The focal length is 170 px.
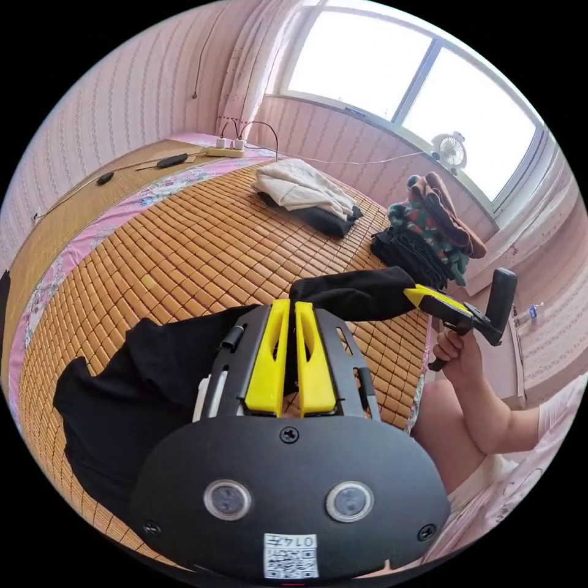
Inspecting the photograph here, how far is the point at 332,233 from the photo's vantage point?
0.420 m

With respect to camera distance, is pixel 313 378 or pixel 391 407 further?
pixel 391 407

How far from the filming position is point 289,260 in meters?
0.355

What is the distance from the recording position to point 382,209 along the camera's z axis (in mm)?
636

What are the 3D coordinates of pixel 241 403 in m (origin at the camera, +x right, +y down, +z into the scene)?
(-0.021, 0.041, 0.060)

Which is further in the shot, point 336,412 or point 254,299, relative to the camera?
point 254,299

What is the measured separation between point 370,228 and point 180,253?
546mm

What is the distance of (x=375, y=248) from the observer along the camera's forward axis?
1.414 ft

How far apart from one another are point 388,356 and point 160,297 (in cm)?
43.1

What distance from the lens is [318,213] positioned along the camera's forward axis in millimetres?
399

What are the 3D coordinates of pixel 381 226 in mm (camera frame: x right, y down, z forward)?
(308, -262, 541)

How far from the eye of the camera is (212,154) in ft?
1.806

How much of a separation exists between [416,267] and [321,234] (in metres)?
0.273

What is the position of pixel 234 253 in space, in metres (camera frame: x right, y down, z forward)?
(-0.122, -0.094, 0.327)

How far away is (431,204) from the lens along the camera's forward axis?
292mm

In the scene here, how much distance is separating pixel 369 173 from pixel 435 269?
0.965 metres

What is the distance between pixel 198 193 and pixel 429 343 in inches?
29.38

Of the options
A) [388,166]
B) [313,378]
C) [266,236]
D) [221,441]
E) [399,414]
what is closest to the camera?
[221,441]

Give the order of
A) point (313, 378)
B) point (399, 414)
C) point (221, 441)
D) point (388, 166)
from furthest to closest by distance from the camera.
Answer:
point (388, 166), point (399, 414), point (313, 378), point (221, 441)

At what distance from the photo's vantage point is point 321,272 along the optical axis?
1.181ft

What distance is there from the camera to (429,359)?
1.116ft

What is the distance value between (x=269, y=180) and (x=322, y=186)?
18.1cm

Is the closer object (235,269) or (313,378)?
(313,378)
